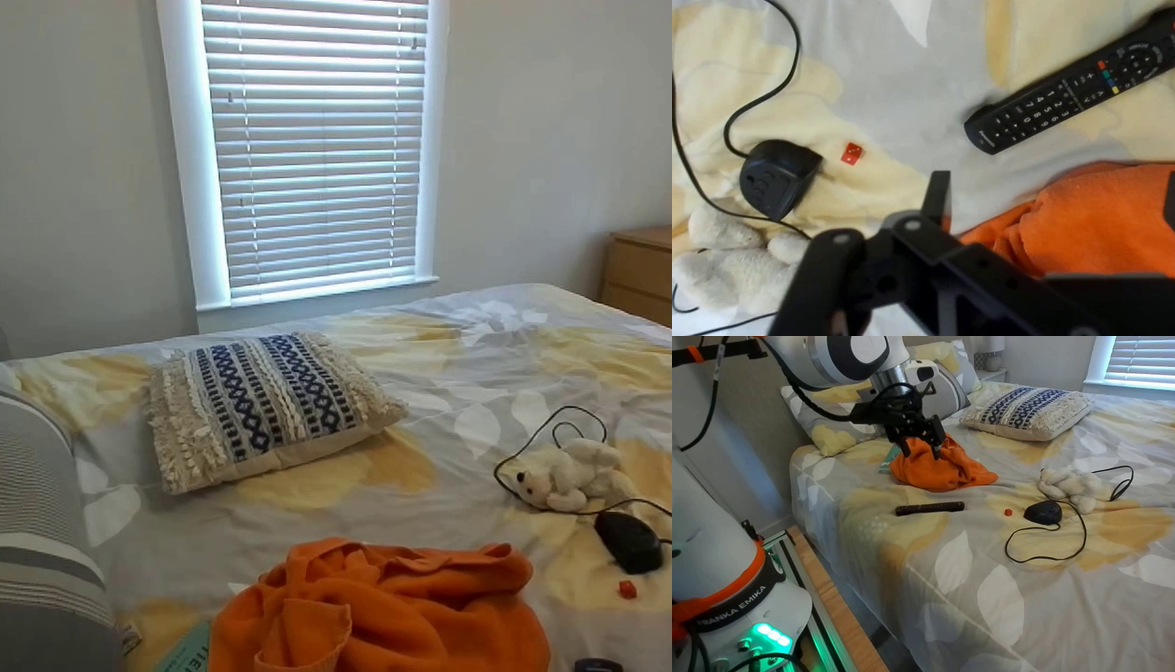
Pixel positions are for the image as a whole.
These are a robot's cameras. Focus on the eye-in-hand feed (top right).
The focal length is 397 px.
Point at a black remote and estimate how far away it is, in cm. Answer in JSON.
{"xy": [1084, 80], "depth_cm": 33.4}
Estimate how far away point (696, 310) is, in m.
0.574
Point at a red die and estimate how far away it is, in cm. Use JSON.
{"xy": [851, 153], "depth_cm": 40.7}
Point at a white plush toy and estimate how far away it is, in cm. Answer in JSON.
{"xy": [734, 277], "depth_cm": 47.5}
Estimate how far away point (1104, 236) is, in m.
0.336
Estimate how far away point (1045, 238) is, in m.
0.349
